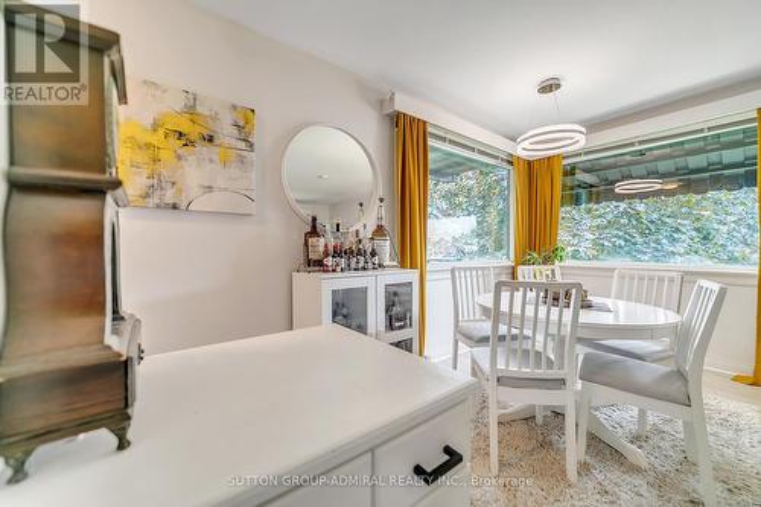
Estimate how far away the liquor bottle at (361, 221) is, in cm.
242.9
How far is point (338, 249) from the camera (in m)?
2.068
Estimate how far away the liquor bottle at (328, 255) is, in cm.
194.9
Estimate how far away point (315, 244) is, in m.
2.002
